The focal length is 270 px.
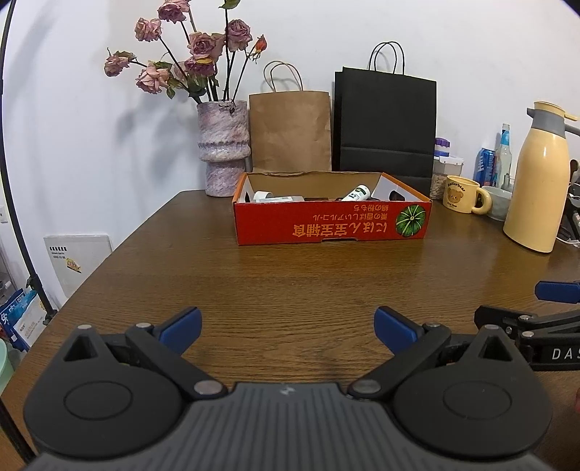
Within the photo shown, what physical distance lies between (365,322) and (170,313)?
212mm

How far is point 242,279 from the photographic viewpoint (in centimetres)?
34.1

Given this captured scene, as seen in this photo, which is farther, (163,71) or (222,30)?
(222,30)

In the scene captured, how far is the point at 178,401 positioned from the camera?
0.051 metres

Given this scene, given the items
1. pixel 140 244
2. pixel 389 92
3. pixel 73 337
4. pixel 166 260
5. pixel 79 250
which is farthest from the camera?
pixel 79 250

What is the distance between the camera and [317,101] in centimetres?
61.3

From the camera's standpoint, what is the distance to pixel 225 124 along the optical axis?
1.887 feet

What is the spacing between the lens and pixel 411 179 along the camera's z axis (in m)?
0.634

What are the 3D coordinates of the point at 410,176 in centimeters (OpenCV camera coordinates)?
(31.1, -16.7, 63.1)

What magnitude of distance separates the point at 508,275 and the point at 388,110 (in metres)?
0.456

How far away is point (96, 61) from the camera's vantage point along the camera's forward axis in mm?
563

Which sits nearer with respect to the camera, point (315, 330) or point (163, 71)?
point (315, 330)

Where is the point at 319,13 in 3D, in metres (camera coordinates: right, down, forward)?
(0.085, -0.626, 0.542)

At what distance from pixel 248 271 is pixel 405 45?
749mm

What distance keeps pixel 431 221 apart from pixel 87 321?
2.056 ft

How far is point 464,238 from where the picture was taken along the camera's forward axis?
0.449m

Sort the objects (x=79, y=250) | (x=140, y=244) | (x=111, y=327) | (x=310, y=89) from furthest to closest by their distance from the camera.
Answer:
(x=79, y=250)
(x=310, y=89)
(x=140, y=244)
(x=111, y=327)

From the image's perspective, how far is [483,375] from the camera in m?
0.053

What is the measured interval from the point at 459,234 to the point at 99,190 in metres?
1.055

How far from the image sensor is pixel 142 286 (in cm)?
31.9

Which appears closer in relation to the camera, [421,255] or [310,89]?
[421,255]

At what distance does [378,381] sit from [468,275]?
366 mm

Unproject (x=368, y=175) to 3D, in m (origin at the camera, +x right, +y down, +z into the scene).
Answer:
(0.190, -0.158, 0.613)
